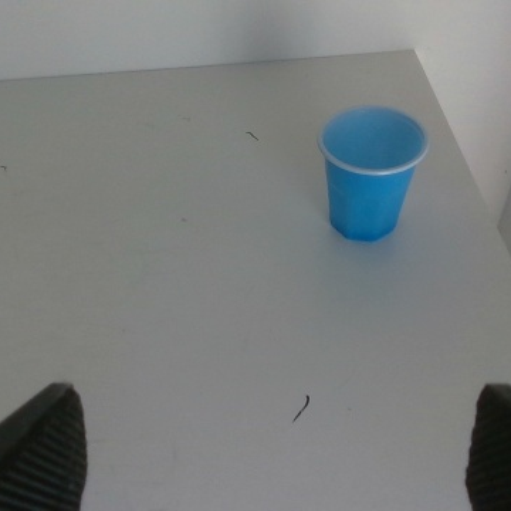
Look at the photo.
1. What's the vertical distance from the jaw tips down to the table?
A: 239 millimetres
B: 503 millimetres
A: 239 millimetres
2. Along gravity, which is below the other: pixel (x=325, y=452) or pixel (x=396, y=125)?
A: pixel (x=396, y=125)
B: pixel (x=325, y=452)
B: pixel (x=325, y=452)
